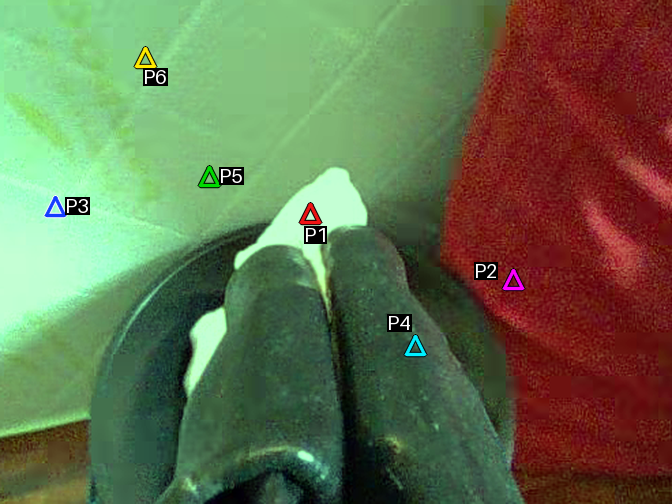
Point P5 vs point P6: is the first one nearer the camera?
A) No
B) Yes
A
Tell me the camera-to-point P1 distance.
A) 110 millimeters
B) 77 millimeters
A
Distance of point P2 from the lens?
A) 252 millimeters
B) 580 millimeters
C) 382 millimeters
C
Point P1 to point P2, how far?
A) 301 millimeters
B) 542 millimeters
A
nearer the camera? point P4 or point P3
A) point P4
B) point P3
A
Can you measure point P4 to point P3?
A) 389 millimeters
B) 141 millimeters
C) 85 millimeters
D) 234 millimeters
A
